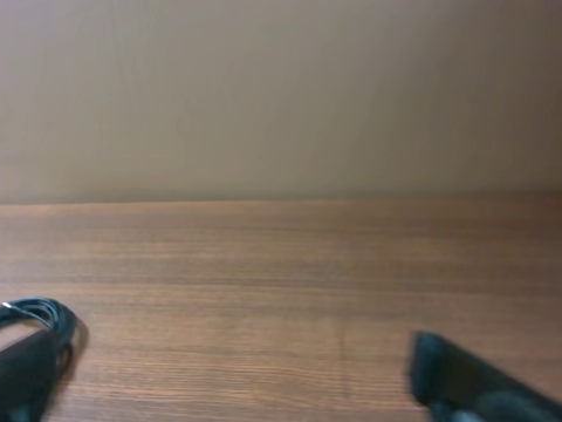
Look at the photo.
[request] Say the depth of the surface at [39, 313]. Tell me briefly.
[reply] The range from the camera to the surface at [39, 313] is 362mm.
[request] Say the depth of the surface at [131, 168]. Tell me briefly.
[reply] The range from the camera to the surface at [131, 168] is 620mm.
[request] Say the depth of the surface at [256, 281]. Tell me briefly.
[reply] The range from the camera to the surface at [256, 281] is 432mm.
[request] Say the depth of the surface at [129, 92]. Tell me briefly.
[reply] The range from the camera to the surface at [129, 92] is 566mm.
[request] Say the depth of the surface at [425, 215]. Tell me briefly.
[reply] The range from the camera to the surface at [425, 215] is 582mm.
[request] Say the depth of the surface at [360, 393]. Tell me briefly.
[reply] The range from the camera to the surface at [360, 393] is 303mm.
